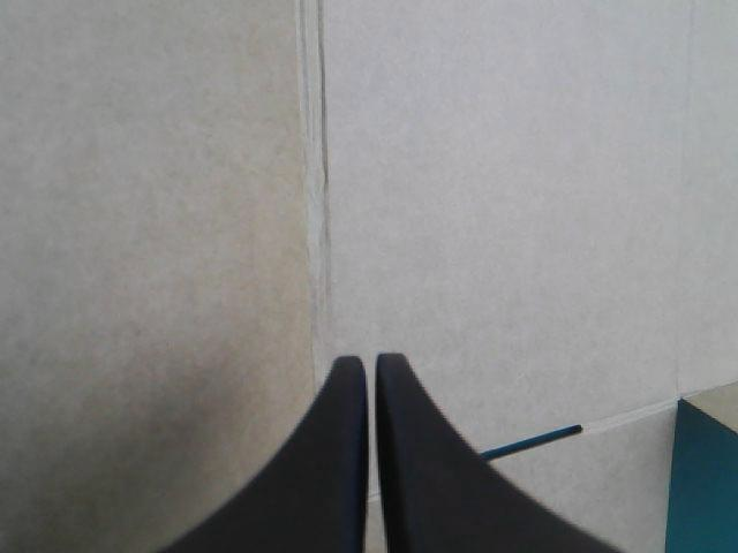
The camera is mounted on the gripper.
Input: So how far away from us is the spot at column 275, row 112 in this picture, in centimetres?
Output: 15.6
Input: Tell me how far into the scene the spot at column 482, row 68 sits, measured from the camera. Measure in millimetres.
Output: 196
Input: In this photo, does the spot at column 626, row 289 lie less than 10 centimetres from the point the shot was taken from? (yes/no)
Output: No.
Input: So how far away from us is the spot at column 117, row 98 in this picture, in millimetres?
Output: 115
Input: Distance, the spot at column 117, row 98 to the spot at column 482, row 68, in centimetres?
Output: 12.5
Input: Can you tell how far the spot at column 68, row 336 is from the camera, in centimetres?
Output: 10.7
